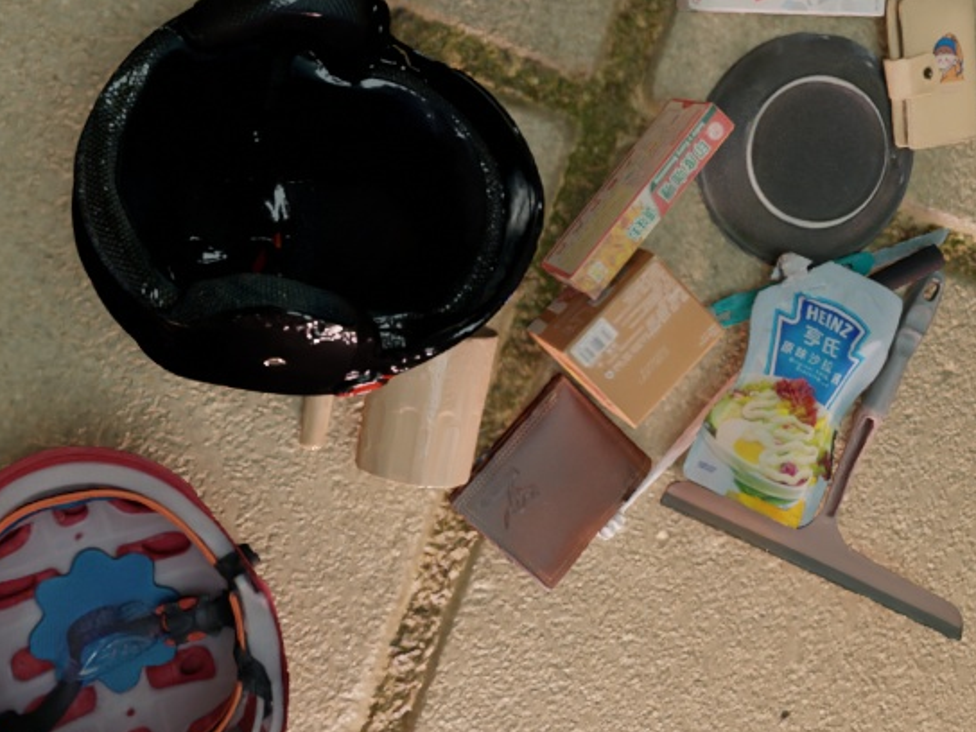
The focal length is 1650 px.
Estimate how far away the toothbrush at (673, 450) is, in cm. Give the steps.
Edge pixels: (733, 380), (601, 540)
Real size across the view ≈ 15.3 cm
Size in pixels = √((733 - 601)² + (540 - 380)²) = 207 px
Distance = focal length × real size / size in pixels = 1650 × 15.3 / 207 = 122.0 cm
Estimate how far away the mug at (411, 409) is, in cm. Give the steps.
Edge pixels: (298, 437), (495, 360)
Real size across the view ≈ 14.3 cm
Size in pixels = √((495 - 298)² + (437 - 360)²) = 212 px
Distance = focal length × real size / size in pixels = 1650 × 14.3 / 212 = 111.3 cm
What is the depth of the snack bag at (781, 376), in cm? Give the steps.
Edge pixels: (844, 266), (741, 506)
Real size across the view ≈ 19.0 cm
Size in pixels = √((844 - 741)² + (506 - 266)²) = 261 px
Distance = focal length × real size / size in pixels = 1650 × 19.0 / 261 = 120.1 cm
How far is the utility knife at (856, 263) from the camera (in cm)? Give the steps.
Edge pixels: (714, 316), (945, 238)
Real size across the view ≈ 18.3 cm
Size in pixels = √((945 - 714)² + (316 - 238)²) = 244 px
Distance = focal length × real size / size in pixels = 1650 × 18.3 / 244 = 123.8 cm
